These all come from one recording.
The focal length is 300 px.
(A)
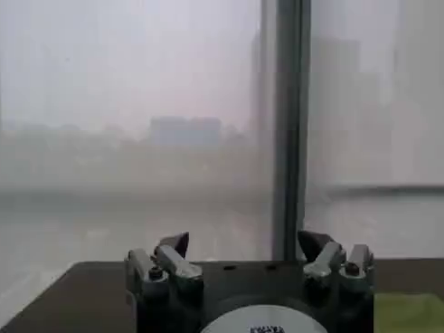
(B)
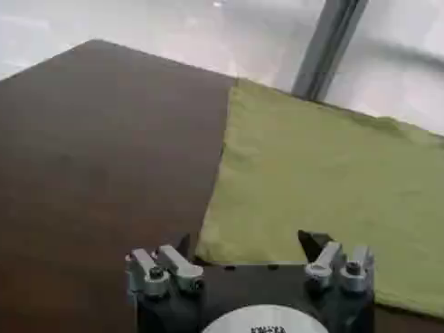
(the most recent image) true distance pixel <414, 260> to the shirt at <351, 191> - 10.6 centimeters
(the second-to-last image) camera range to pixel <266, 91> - 69.4 centimeters
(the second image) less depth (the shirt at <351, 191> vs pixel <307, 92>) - the shirt at <351, 191>
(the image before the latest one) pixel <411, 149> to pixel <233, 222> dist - 48.2 centimeters
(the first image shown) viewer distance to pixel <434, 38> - 69.4 centimeters
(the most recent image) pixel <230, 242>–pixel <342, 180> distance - 20.4 centimeters
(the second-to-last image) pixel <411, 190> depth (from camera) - 74.5 centimeters
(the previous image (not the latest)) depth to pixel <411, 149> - 73.2 centimeters
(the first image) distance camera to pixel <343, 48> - 68.8 centimeters
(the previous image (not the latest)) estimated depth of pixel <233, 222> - 71.9 centimeters
